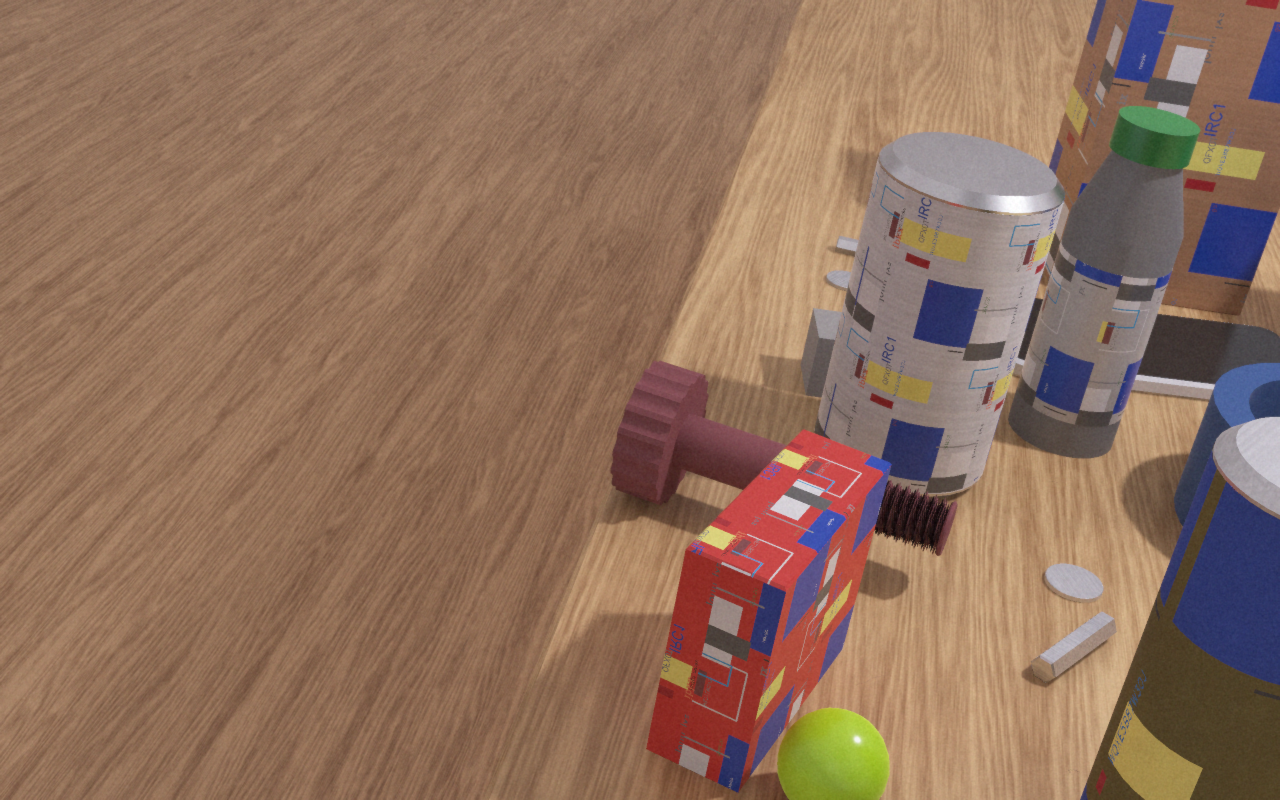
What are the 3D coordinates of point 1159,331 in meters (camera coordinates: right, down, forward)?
(0.239, -0.032, 0.749)

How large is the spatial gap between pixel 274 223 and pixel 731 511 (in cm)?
187.5

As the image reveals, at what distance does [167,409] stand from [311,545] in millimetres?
292

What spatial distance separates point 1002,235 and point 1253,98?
0.267 meters

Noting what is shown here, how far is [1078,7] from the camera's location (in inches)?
51.07

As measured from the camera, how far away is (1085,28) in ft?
4.077

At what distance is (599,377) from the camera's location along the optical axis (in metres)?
1.984

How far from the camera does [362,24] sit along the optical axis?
3.028m

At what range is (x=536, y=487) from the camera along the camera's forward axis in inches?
68.91

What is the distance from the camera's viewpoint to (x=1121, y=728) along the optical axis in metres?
0.423

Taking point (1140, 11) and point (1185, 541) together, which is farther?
point (1140, 11)

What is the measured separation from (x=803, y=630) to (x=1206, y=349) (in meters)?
0.367

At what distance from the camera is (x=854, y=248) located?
2.591ft

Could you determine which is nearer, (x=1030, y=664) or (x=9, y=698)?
(x=1030, y=664)

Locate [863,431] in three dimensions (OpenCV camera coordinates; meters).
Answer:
(0.081, 0.011, 0.594)

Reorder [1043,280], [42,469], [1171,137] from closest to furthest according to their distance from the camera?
[1171,137] → [1043,280] → [42,469]

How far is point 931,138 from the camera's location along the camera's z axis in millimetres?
585

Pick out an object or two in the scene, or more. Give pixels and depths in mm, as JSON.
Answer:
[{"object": "can", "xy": [938, 305], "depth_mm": 561}]
